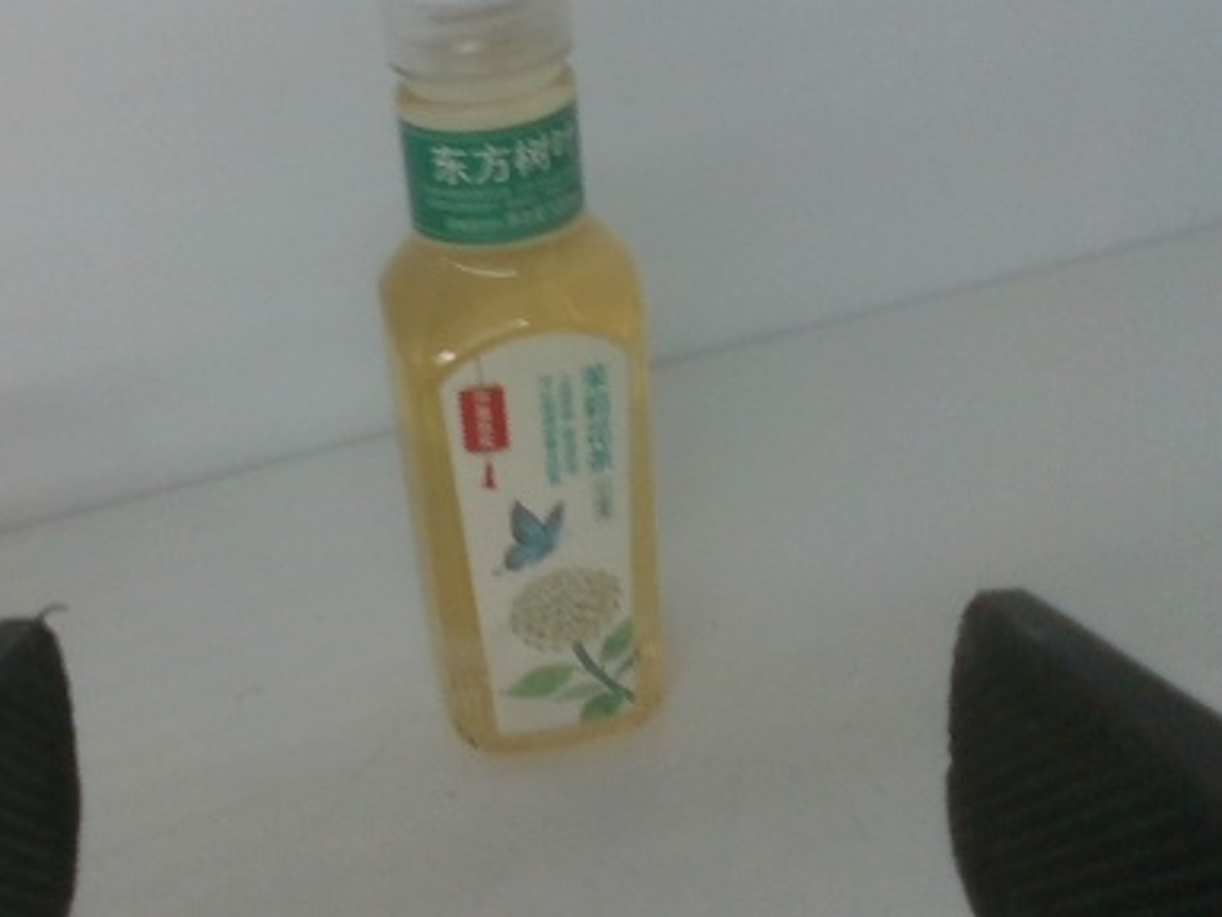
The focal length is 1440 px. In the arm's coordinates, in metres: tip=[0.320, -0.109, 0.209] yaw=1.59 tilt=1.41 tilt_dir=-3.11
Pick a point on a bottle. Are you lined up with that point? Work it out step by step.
Bottle: at (523, 412)
Where the gripper would land if lowered straight down: below the image
Error right in the image: about 0.005 m
Error up in the image: about 0.195 m
Image right, in the arm's axes = (cos(yaw), sin(yaw)) = (cos(1.59), sin(1.59)) = (-0.019, 1.000)
Image up, in the arm's axes = (-sin(yaw), cos(yaw)) = (-1.000, -0.019)
Move = error right * image right + error up * image up = 0.005 * (-0.019, 1.000) + 0.195 * (-1.000, -0.019) = (-0.195, 0.001) m
Target = tip + move = (0.320, -0.109) + (-0.195, 0.001) = (0.125, -0.108) m
Length of the move = sqrt((-0.195)^2 + 0.001^2) = 0.195 m
Lined up (within 0.02 m)? 0.195 >= 0.02, so no
